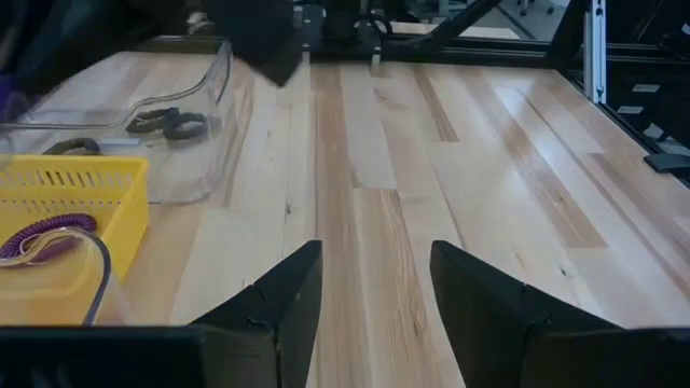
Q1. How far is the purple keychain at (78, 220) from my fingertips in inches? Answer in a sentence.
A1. The distance from the fingertips to the purple keychain at (78, 220) is 10.9 in.

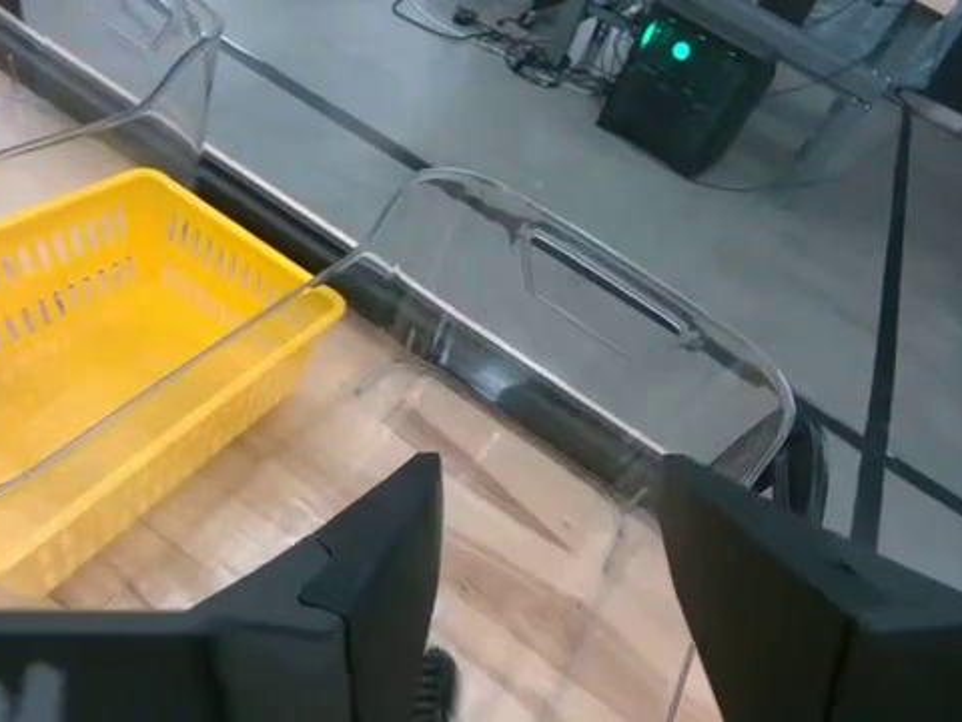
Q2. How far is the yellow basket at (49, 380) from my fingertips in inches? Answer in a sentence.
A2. The distance from the fingertips to the yellow basket is 9.3 in.

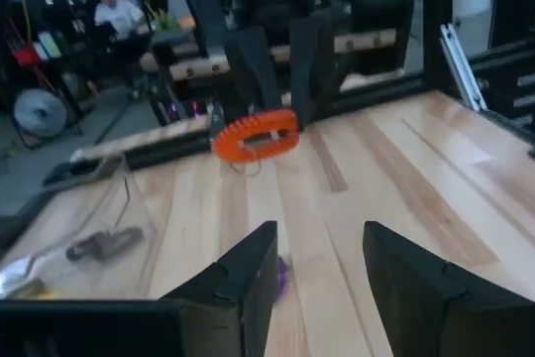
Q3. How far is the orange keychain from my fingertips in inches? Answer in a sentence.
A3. The distance from the fingertips to the orange keychain is 3.6 in.

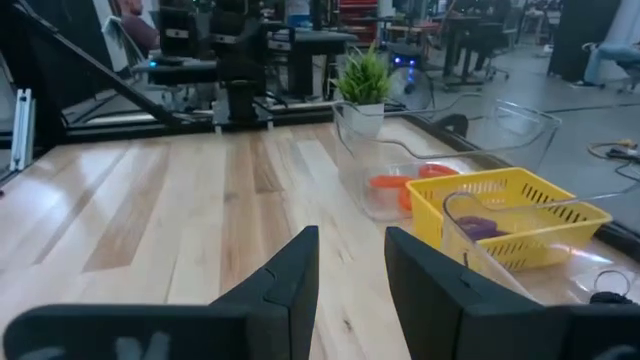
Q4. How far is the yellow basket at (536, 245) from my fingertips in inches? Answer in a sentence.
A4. The distance from the fingertips to the yellow basket is 10.0 in.

